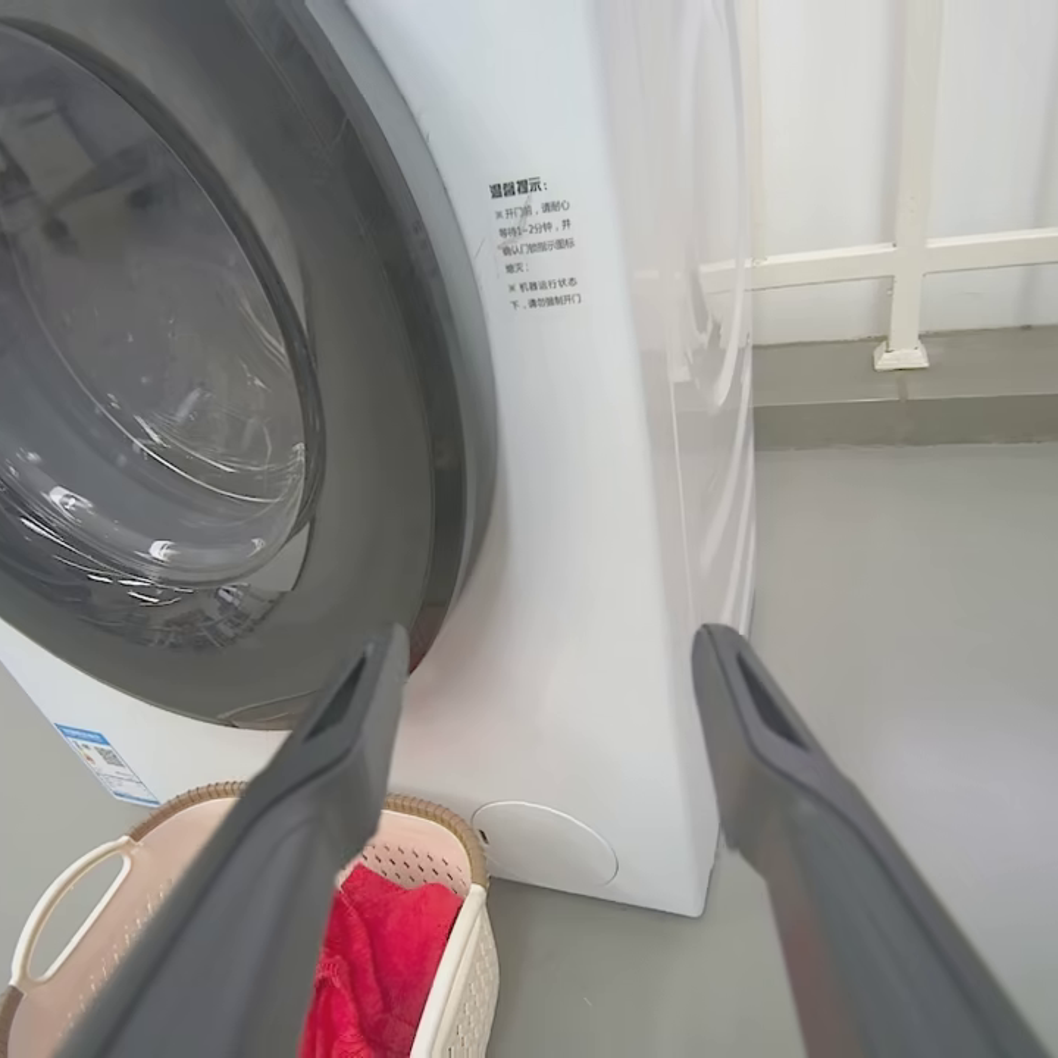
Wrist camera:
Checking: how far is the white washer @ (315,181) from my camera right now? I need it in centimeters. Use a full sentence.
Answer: The depth of the white washer @ (315,181) is 25.4 centimeters.
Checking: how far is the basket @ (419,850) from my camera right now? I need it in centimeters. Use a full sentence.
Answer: The depth of the basket @ (419,850) is 50.0 centimeters.
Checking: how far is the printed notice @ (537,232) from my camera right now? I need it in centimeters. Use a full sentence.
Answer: The depth of the printed notice @ (537,232) is 27.0 centimeters.
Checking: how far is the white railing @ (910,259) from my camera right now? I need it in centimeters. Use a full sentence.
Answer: The depth of the white railing @ (910,259) is 103.1 centimeters.
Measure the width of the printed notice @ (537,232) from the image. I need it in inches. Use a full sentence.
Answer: Edge to edge, the printed notice @ (537,232) spans 1.2 inches.
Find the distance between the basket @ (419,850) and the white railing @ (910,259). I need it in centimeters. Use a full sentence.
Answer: The distance of the basket @ (419,850) from the white railing @ (910,259) is about 105.3 centimeters.
